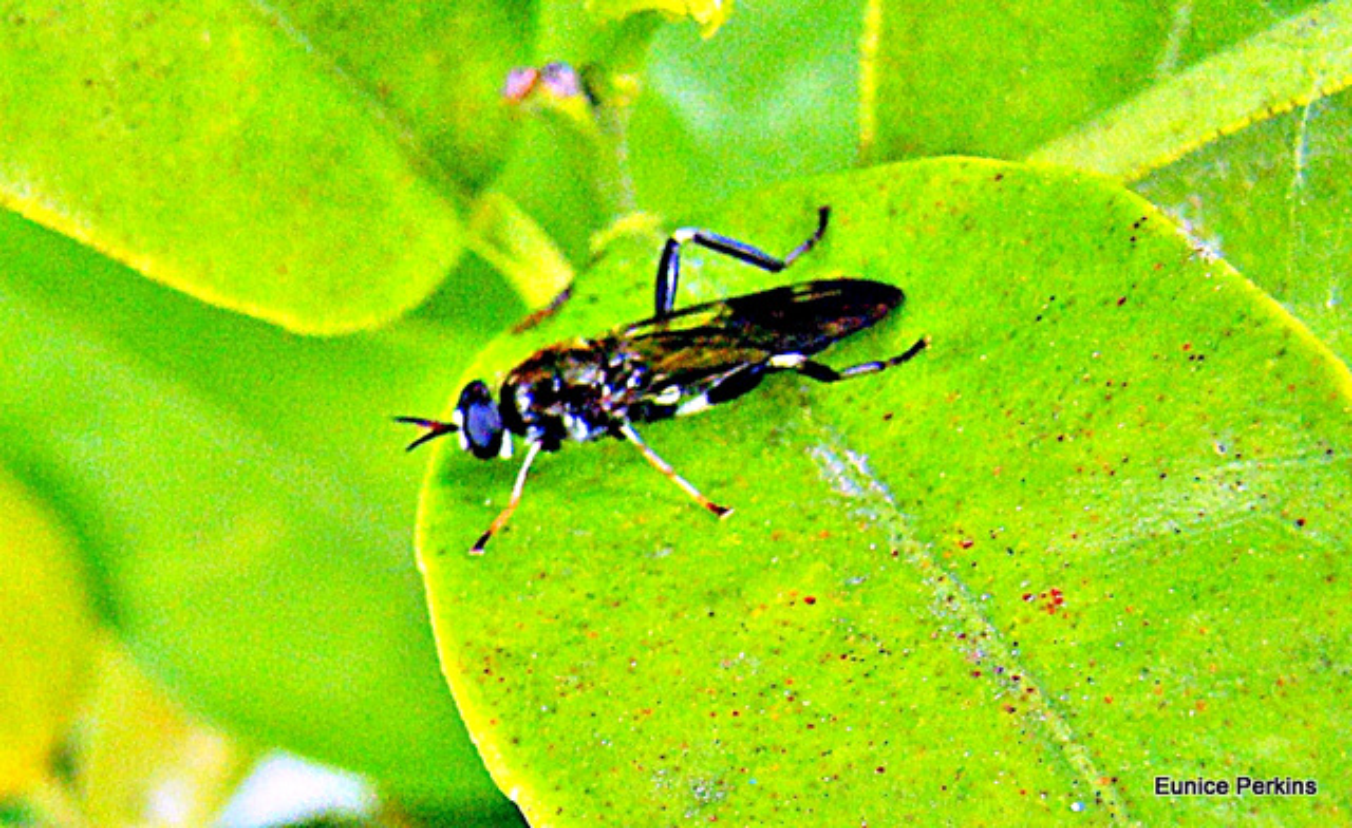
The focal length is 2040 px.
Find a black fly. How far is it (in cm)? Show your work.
Pixel: (670, 364)
Opposite edges: (412, 448), (894, 288)
Apparent span = √((894 - 412)² + (448 - 288)²) = 508 px
Actual span ≈ 1.5 cm
Distance from the camera = focal length · actual span / apparent span = 2040 · 1.5 / 508 = 6.0 cm
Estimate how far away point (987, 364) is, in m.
0.05
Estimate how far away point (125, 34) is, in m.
0.05
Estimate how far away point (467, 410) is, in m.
0.06
